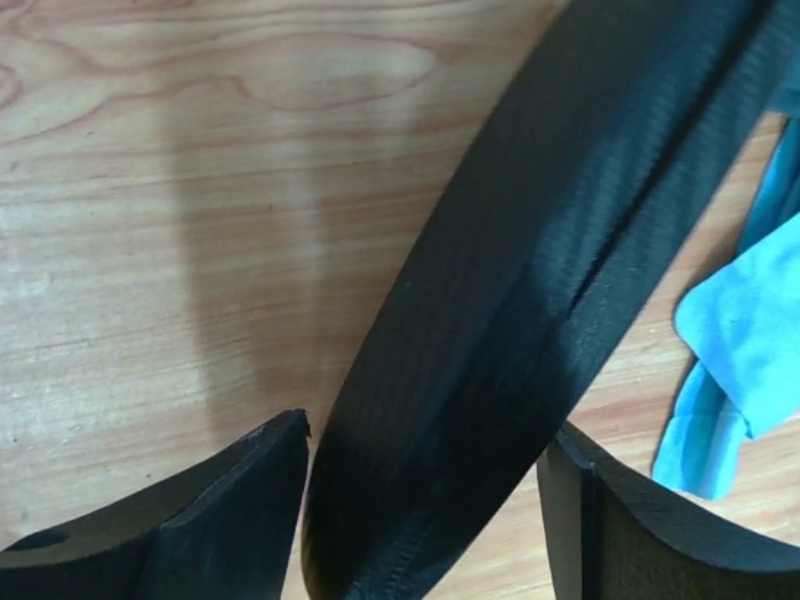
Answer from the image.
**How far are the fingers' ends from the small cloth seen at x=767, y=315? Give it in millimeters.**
114 millimeters

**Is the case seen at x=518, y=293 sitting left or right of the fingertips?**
right

